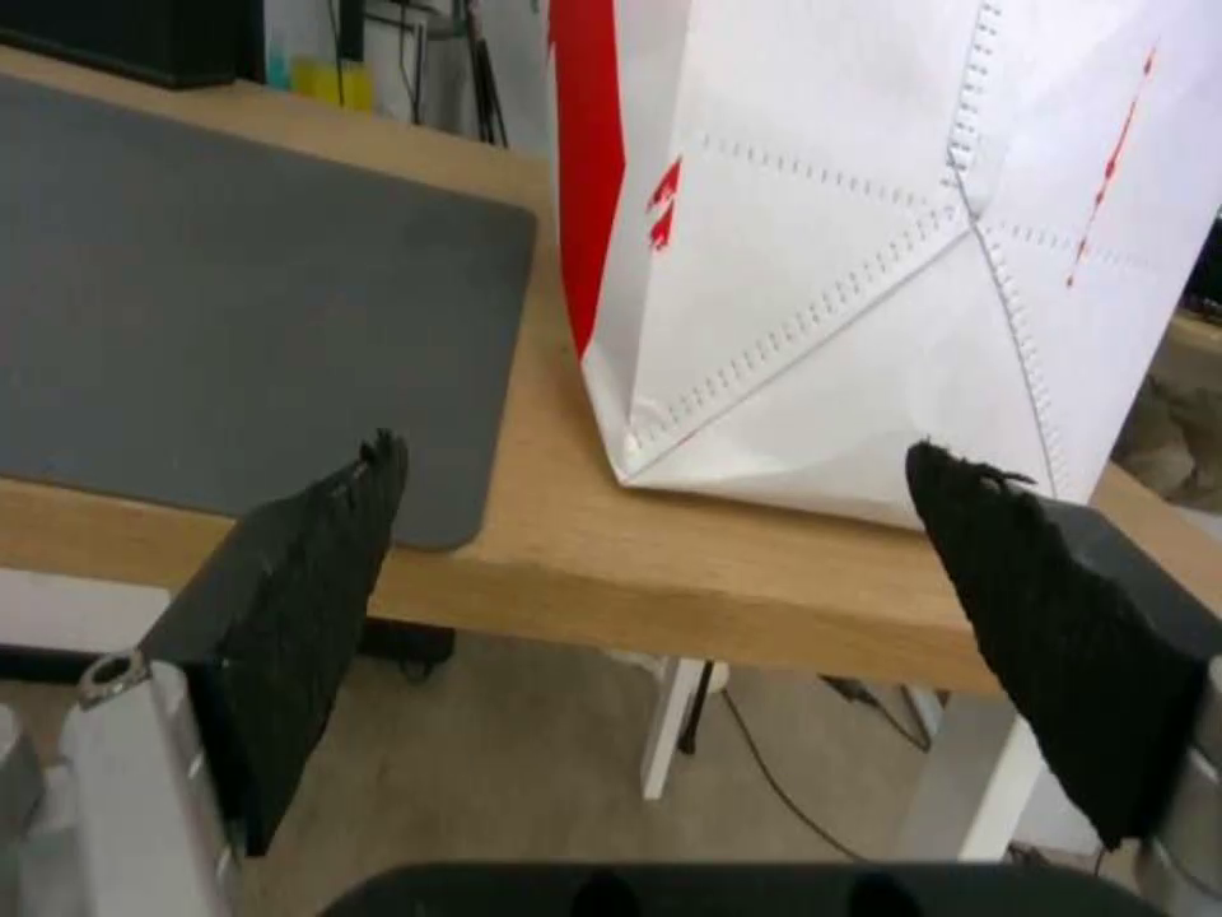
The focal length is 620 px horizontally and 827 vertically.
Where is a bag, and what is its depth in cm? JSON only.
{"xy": [891, 256], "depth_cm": 20.1}
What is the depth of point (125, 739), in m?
0.065
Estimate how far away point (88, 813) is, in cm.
6.0
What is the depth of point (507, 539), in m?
0.195
